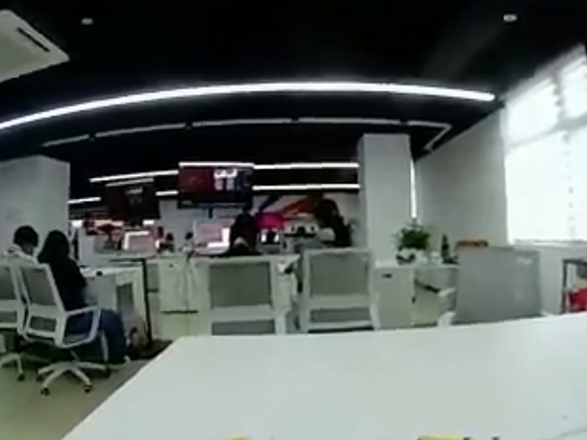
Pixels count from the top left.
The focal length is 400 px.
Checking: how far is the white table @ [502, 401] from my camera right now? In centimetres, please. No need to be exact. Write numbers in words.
forty-seven centimetres
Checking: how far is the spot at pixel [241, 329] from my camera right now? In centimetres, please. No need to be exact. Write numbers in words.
two hundred twenty-six centimetres
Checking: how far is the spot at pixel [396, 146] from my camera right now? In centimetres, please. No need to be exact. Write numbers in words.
five hundred eighty centimetres
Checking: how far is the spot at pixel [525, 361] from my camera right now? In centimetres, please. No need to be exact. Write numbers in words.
sixty-two centimetres
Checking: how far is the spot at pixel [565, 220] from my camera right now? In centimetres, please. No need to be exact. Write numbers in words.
three hundred thirty-five centimetres
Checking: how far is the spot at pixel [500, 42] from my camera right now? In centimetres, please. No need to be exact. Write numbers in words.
three hundred twenty-seven centimetres
